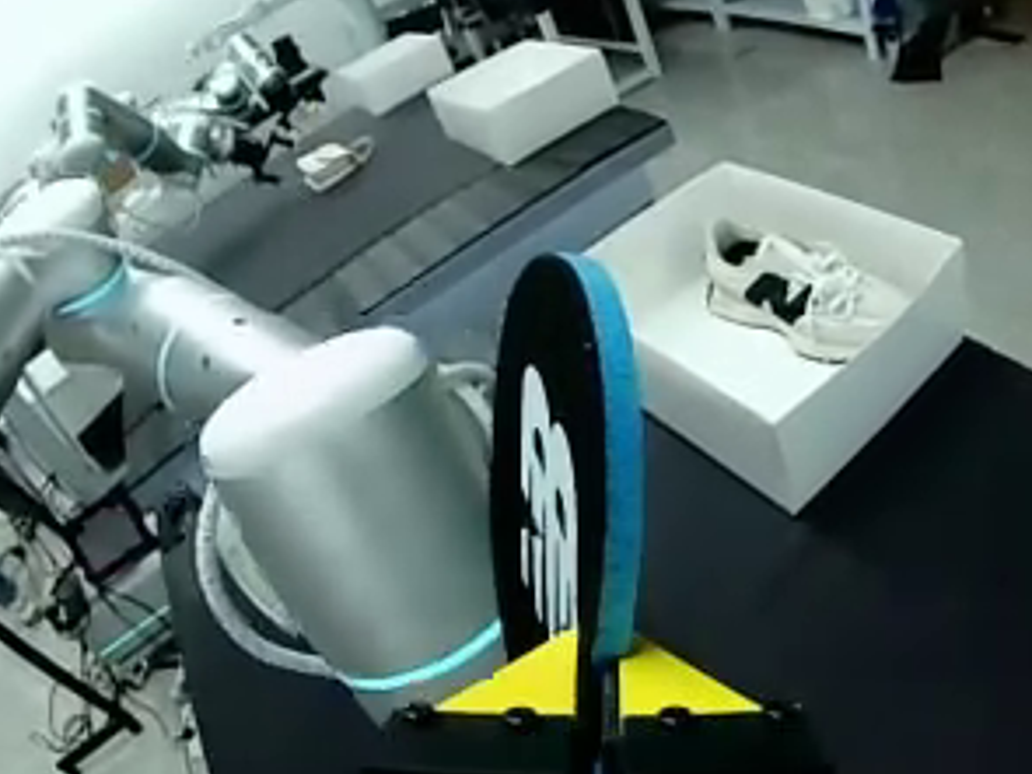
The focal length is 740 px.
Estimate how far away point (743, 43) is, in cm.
378.9
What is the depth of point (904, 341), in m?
0.68
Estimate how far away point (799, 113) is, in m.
2.99
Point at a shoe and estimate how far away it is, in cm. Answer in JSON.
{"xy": [771, 281], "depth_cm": 84.8}
